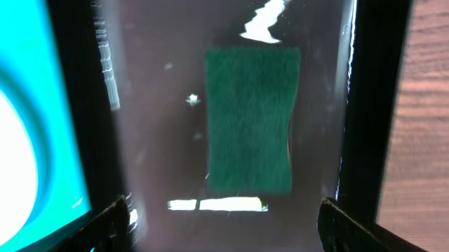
Tell me how much farther the gripper must advance to line up with the green sponge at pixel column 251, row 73. Give it in centimeters.
Answer: 5.6cm
For the green sponge, what's the left/right correction for the gripper (centimeters)?
Answer: Right: 1.6cm
Which way, up or down in its own camera frame, should the end effector shift to point directly at the green sponge?
Answer: Up
